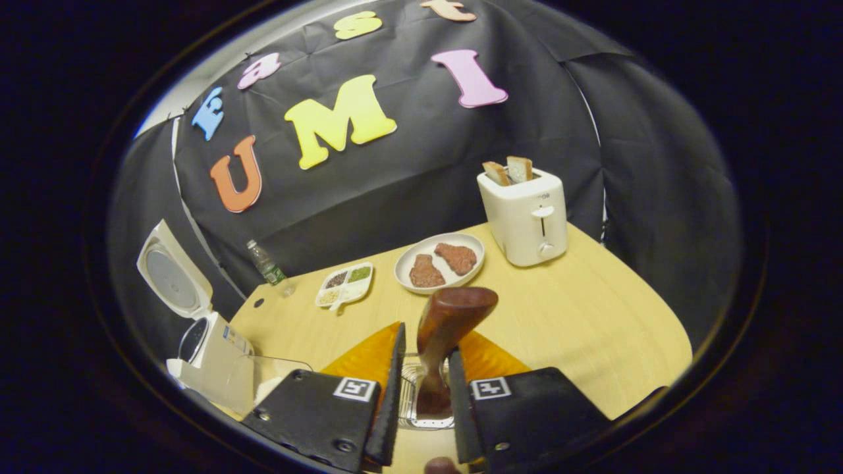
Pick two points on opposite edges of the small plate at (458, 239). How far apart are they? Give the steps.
Physical span ~ 20.0 cm
Opposite edges: (395, 275), (484, 250)
Span in the image = sqrt((484 - 395)**2 + (275 - 250)**2) = 92 px
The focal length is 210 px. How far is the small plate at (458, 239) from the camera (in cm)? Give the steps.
Distance from the camera = focal length * physical span / span in the image = 210 * 20.0 / 92 = 45.7 cm
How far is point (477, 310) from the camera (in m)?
0.07
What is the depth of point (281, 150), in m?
0.58
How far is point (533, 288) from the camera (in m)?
0.30
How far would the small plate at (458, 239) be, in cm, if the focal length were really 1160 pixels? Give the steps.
Distance from the camera = focal length * physical span / span in the image = 1160 * 20.0 / 92 = 252.2 cm
